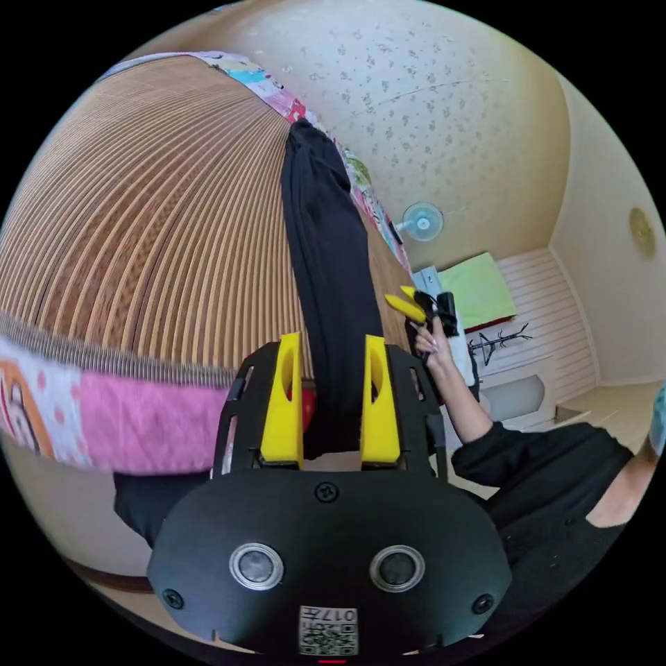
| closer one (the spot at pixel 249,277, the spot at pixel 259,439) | The spot at pixel 259,439. |
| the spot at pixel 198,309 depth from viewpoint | 10.1 cm. |
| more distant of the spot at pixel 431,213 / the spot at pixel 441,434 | The spot at pixel 431,213. |
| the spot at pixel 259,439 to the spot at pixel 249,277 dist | 12.2 cm. |
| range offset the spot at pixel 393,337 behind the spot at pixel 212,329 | 34.6 cm. |
